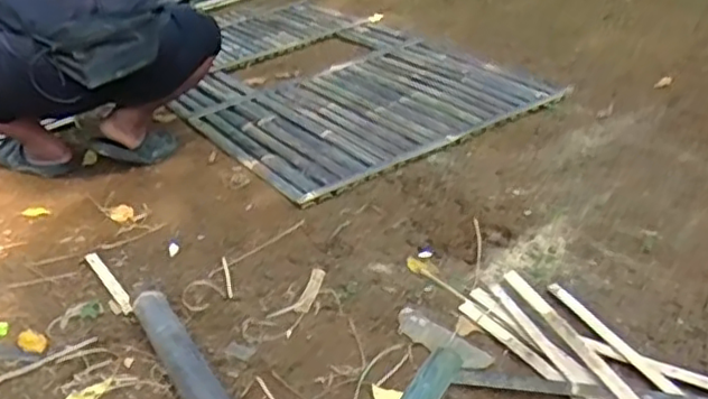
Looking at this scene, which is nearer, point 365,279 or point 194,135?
point 365,279

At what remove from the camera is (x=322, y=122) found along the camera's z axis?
2.10 metres

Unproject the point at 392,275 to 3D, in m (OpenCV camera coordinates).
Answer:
(0.076, 0.148, 1.405)

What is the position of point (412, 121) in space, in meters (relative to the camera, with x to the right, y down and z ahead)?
(0.166, -0.220, 2.031)

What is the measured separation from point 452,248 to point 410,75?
103.8 cm

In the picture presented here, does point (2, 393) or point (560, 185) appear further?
point (560, 185)

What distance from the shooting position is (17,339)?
1.31 meters

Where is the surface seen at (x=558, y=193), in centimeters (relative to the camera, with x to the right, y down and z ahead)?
(45.2, -1.4, 158.8)

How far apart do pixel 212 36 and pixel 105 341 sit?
1061 mm

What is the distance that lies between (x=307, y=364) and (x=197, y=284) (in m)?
0.32

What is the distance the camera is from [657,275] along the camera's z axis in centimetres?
131.3

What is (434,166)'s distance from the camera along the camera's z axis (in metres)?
1.78

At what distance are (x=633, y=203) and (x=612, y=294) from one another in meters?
0.34

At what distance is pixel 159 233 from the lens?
5.447ft

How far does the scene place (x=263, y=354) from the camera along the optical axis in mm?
1239

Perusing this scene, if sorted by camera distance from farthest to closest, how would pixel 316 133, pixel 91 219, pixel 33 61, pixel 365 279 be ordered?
pixel 316 133, pixel 91 219, pixel 33 61, pixel 365 279

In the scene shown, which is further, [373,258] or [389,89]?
[389,89]

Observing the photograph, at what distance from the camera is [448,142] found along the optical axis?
187.8cm

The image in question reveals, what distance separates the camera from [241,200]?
174.7 centimetres

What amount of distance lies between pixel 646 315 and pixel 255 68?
178.6 centimetres

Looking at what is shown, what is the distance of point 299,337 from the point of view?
4.110 feet

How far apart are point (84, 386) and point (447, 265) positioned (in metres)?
0.69

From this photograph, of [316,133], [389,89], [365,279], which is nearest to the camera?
[365,279]
